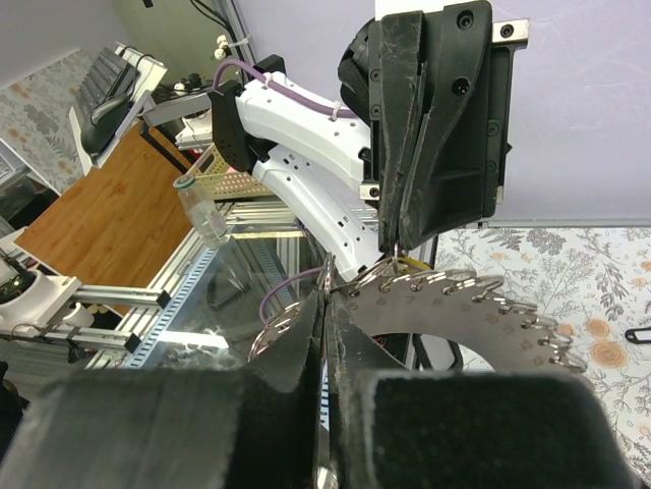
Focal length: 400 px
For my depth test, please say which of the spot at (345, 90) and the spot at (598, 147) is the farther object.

The spot at (598, 147) sits farther back.

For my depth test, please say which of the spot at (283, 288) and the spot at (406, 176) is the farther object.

The spot at (283, 288) sits farther back.

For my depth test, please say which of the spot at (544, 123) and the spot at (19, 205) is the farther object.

The spot at (19, 205) sits farther back.

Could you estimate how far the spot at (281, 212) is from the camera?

I'd say 93.7 centimeters.

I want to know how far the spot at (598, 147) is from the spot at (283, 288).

Best guess: 58.7 centimeters.

